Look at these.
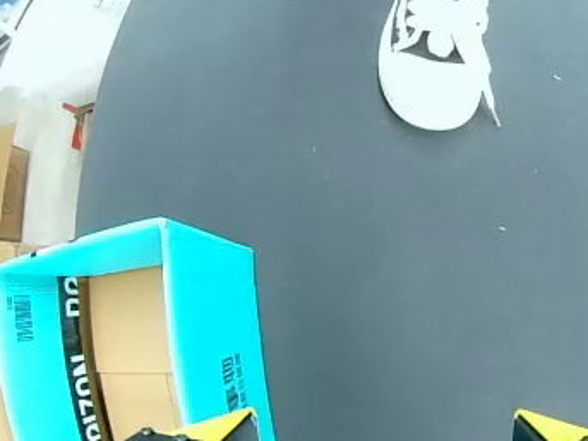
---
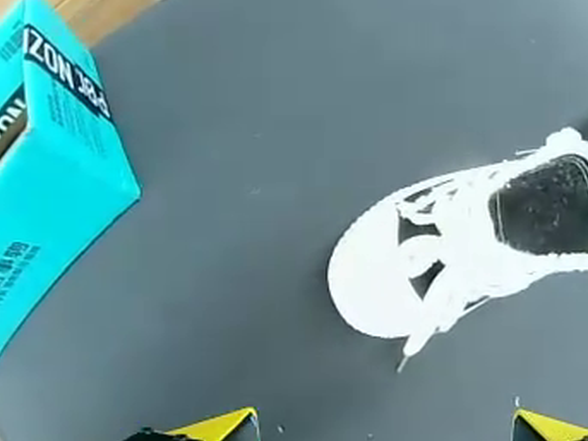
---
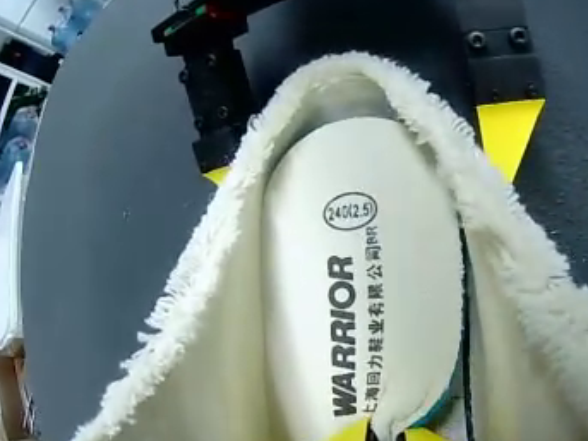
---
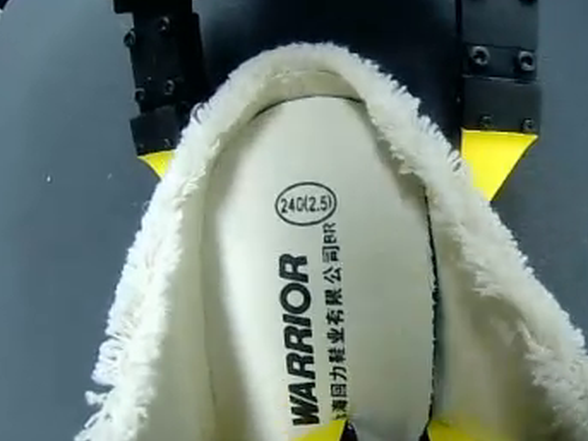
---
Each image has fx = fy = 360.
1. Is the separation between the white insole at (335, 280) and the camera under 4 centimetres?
no
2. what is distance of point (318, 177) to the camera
around 9.4 centimetres
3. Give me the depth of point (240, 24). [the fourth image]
around 14.9 centimetres
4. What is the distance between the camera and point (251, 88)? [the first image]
around 36.8 centimetres
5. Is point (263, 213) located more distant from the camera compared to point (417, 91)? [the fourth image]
no
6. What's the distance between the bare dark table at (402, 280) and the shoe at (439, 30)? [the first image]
around 22.3 centimetres
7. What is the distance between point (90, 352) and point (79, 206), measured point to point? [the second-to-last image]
around 11.7 centimetres
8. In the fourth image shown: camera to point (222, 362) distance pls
around 9.8 centimetres
